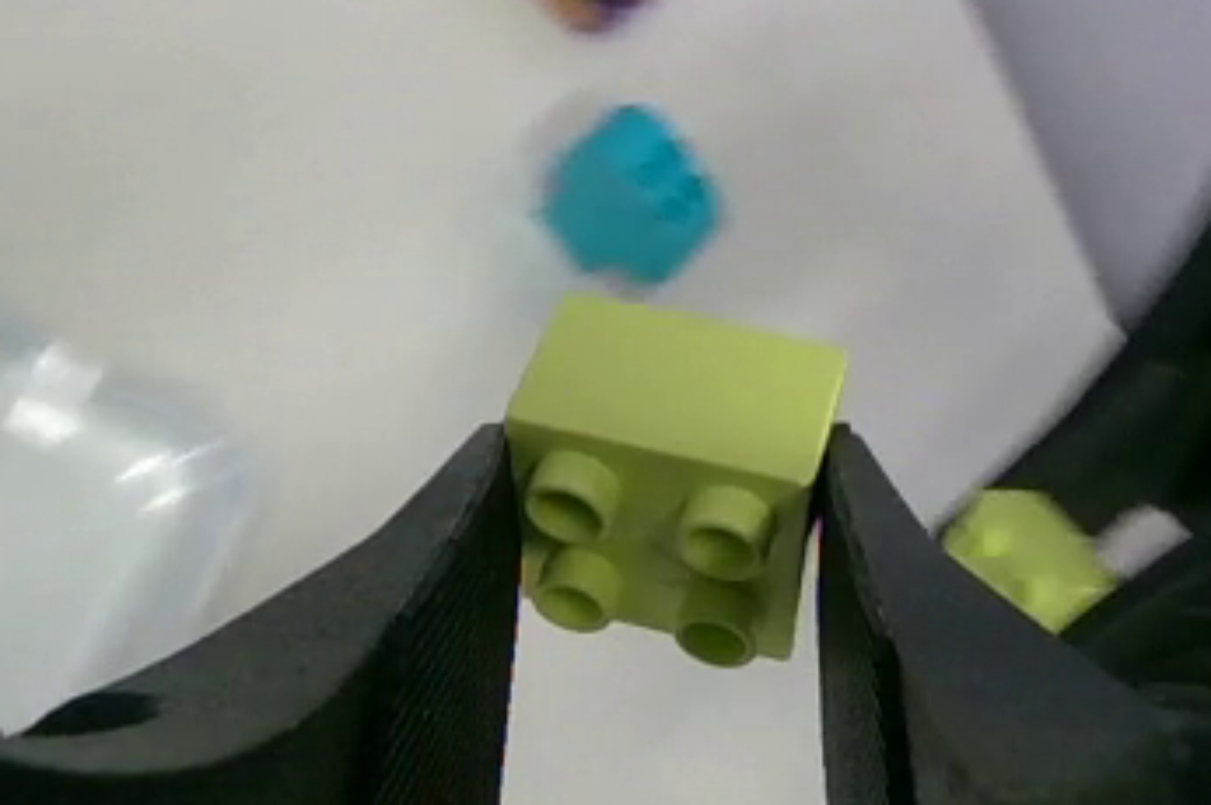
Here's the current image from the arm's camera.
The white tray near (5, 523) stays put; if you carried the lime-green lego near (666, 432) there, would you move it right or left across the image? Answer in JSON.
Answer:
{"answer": "left"}
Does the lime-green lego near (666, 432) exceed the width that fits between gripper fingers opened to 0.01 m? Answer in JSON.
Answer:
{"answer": true}
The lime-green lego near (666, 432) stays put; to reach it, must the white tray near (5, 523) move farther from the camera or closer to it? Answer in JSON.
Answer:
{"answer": "closer"}
